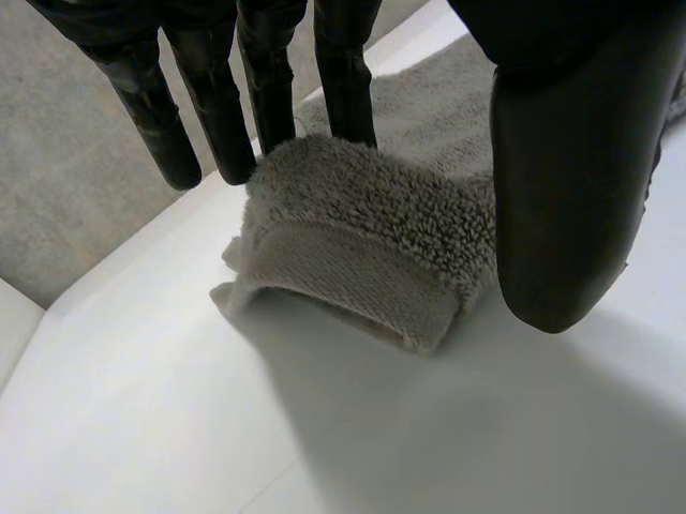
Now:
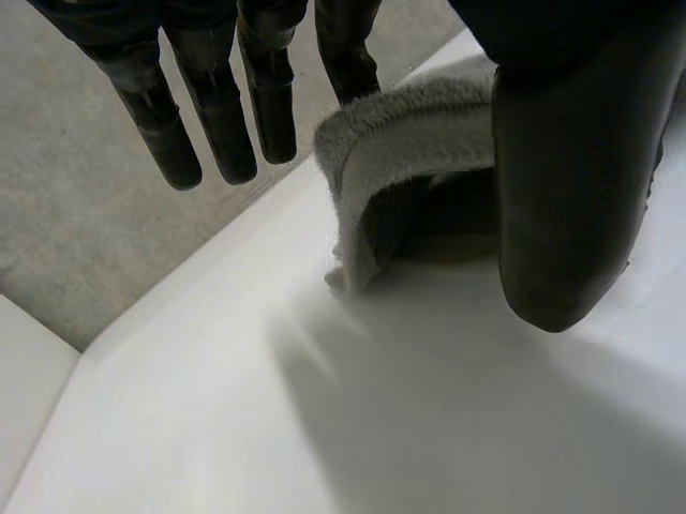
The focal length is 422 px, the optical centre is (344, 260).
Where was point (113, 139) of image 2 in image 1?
[75, 93]
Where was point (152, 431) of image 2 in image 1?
[112, 375]
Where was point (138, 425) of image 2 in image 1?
[99, 372]
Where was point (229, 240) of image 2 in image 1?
[196, 200]
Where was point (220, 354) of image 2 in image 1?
[179, 306]
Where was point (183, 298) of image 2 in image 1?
[148, 255]
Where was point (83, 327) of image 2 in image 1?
[46, 284]
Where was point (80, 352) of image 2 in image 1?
[45, 309]
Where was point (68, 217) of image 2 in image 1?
[28, 172]
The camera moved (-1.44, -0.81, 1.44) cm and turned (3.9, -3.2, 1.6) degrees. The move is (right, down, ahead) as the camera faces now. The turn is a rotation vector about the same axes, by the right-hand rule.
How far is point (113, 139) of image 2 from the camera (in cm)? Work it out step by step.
Same point in image 1: (75, 93)
Lens distortion: small
Without the rotation = (75, 93) rotated by (-3.9, 3.2, -1.6) degrees = (109, 137)
Parallax in x = 109 - 113 = -4 px, too small to triangulate
Depth ≈ 53.6 cm
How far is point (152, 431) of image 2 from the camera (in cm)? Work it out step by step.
Same point in image 1: (112, 375)
Lens distortion: small
Without the rotation = (112, 375) rotated by (-3.9, 3.2, -1.6) degrees = (141, 409)
Parallax in y = 409 - 431 = -22 px
Pixels from centre = 409 - 260 = 149 px
Depth = (focal length × move down - pixels from centre × move ahead) / parallax = (422 × (-0.81) - 149 × 1.44) / (-22) = (-341.82 - 214.56) / (-22) = -556.38 / (-22) = 25.3 cm
